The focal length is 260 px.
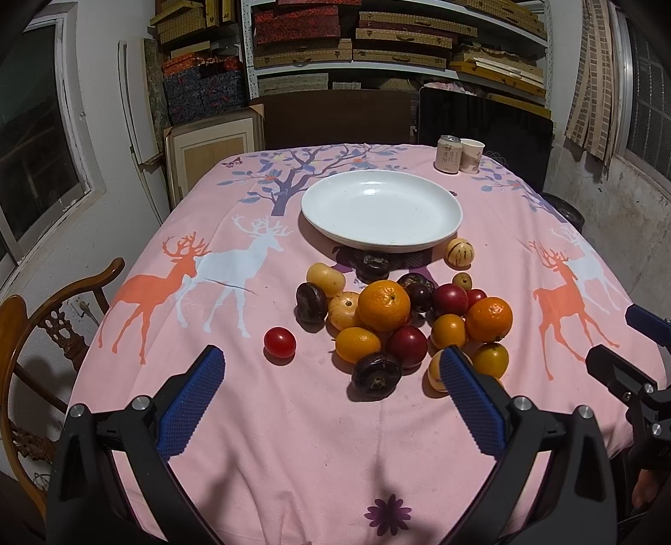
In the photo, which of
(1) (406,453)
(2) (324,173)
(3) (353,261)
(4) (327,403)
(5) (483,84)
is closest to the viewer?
(1) (406,453)

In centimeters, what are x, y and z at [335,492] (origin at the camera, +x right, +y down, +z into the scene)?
(0.1, 16.2, 14.3)

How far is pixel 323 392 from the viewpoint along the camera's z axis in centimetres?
21.4

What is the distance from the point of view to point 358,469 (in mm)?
158

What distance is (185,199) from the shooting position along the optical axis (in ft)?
1.646

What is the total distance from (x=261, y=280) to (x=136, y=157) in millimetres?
1441

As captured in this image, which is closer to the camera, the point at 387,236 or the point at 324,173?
the point at 387,236

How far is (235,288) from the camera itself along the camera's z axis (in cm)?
30.8

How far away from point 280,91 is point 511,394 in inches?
63.15

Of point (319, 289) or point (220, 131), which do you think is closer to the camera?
point (319, 289)

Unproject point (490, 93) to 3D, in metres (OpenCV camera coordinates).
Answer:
(0.961, -1.103, 1.127)

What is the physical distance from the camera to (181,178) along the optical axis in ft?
4.404

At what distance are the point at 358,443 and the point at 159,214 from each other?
1.717 metres

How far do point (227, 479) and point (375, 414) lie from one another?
135 mm

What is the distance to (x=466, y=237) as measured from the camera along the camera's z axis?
1.249 feet

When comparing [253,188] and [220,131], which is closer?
[253,188]

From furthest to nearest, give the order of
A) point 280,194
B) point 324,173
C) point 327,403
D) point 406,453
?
point 324,173
point 280,194
point 327,403
point 406,453

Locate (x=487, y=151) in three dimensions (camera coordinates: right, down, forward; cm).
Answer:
(90.6, -72.2, 125.7)

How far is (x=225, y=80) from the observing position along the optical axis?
45.15 inches

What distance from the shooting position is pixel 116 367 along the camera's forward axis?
20.2 centimetres

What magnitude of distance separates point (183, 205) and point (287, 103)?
108.5 centimetres

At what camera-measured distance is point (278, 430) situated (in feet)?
0.598

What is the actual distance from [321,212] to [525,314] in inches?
13.13
